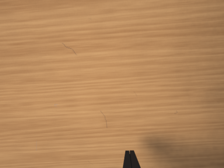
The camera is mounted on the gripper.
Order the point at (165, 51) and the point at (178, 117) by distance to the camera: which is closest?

The point at (165, 51)

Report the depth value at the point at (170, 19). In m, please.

0.101 m

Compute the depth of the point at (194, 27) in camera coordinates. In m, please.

0.103 m

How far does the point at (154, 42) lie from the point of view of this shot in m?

0.107 m

